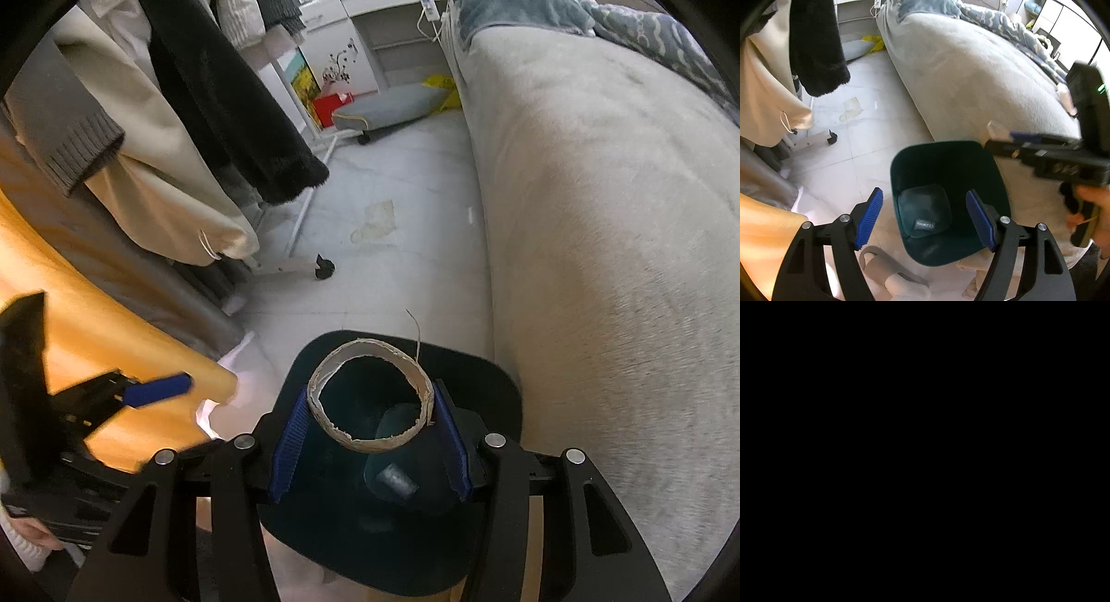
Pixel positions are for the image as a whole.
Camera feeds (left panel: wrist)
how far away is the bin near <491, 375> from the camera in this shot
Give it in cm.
It's roughly 21.9 cm from the lens.

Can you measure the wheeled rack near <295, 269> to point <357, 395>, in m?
My estimate is 0.401 m.

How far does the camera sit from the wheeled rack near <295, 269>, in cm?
Roughly 68.0 cm from the viewpoint.

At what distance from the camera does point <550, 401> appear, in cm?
Roughly 13.4 cm from the viewpoint.

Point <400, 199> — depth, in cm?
It's about 75.6 cm away.

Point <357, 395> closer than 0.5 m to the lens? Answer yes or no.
Yes

